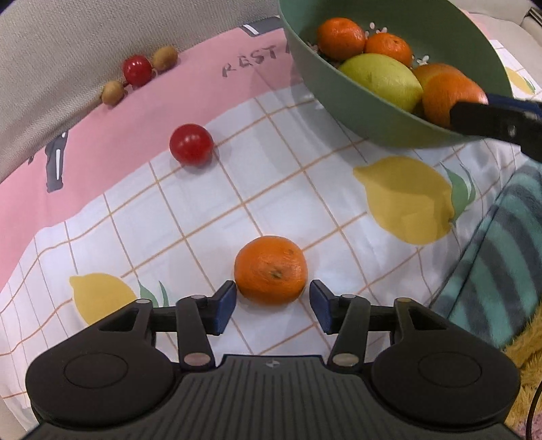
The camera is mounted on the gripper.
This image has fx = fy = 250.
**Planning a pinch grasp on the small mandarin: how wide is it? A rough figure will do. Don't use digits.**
Forty-two millimetres.

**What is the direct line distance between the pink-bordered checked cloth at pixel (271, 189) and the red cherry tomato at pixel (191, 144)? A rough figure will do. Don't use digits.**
Sixty-three millimetres.

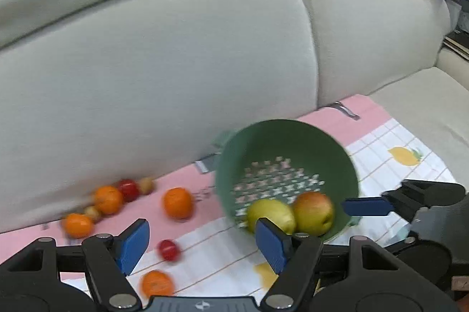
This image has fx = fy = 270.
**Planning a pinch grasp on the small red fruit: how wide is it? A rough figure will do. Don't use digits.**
Thirty-four millimetres.

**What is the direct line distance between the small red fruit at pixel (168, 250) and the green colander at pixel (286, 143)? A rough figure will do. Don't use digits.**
Two hundred thirty-nine millimetres.

